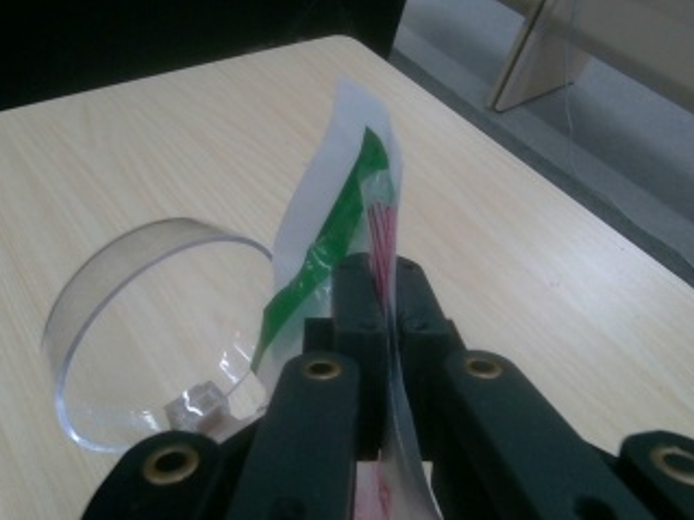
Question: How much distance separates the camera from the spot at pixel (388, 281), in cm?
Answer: 9.4 cm

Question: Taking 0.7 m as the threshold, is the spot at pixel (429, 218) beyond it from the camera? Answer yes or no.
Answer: No

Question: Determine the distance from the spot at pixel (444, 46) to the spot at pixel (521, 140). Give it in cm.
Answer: 64.9 cm

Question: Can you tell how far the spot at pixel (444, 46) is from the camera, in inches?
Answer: 83.7 in

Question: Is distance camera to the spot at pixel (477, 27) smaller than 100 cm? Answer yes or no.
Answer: No

